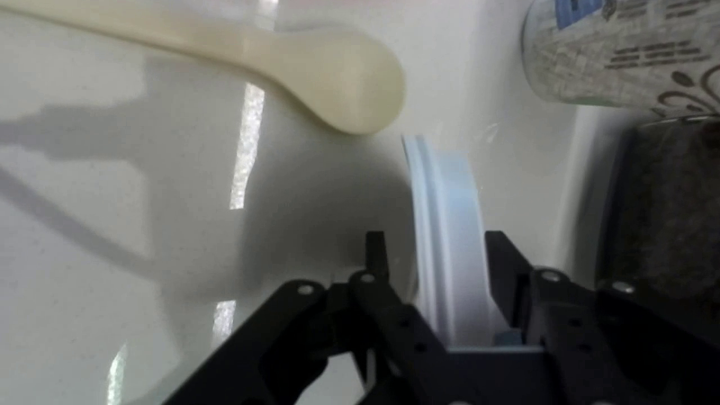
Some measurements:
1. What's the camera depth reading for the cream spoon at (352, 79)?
Around 5.8 inches.
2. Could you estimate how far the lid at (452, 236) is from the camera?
Around 5.7 inches.
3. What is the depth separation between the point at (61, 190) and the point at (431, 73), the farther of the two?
Around 2.6 inches.
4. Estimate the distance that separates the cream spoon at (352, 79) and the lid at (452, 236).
Around 2.6 inches.
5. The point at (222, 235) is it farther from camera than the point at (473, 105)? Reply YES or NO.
NO.
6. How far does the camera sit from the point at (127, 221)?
Around 4.9 inches.
